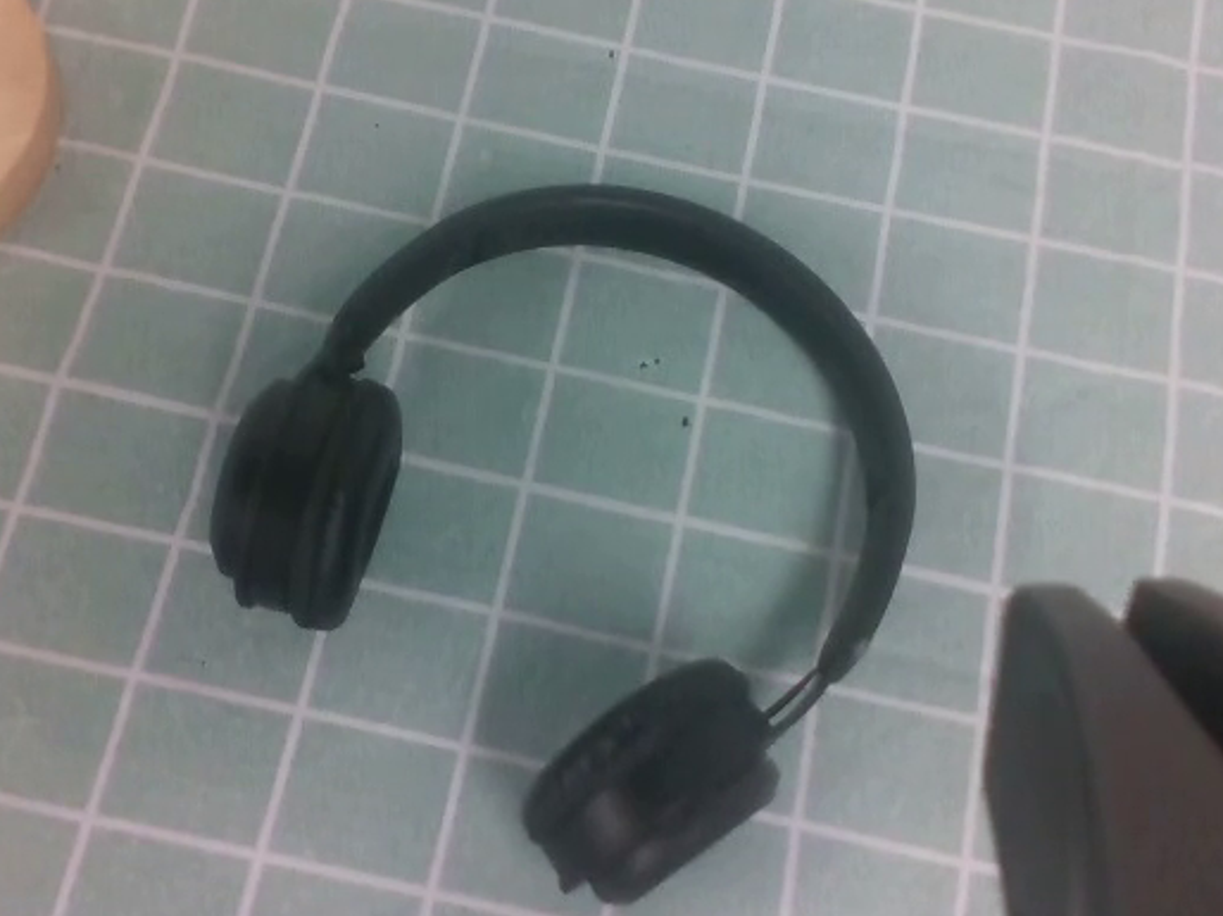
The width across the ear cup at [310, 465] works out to 0.05 m.
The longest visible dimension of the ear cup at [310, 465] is 0.07 m.
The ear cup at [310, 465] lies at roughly 0.38 m from the camera.
